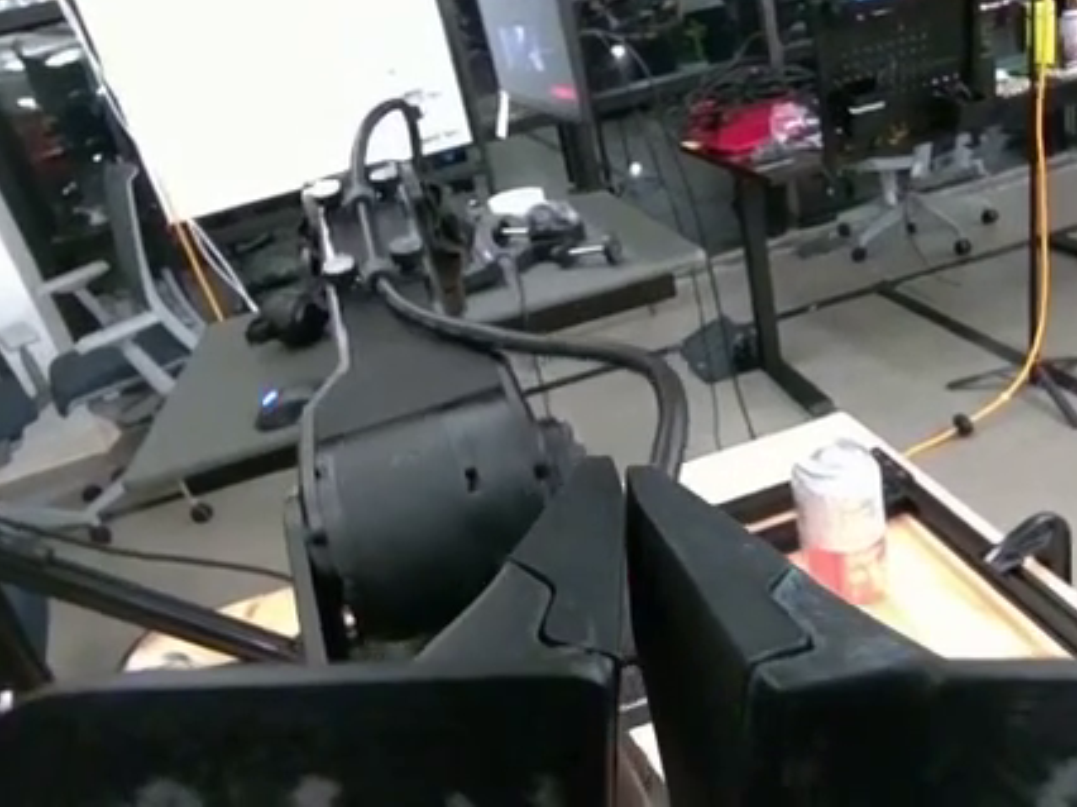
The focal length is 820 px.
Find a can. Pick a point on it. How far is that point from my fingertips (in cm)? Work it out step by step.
Where the fingertips would meet: pixel (641, 490), depth ≈ 10.9 cm
Can: pixel (840, 514), depth ≈ 61.3 cm
Forward = object depth - fingertip depth = 61.3 - 10.9 = 50.4 cm
Right of the fingertips ≈ 19.8 cm
Down from the fingertips ≈ 10.4 cm
Straight-line distance = √(forward² + right² + down²) = √(50.4² + 19.8² + 10.4²) = 55.1 cm
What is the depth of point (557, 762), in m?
0.035
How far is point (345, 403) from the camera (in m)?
0.238
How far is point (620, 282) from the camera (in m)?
1.051
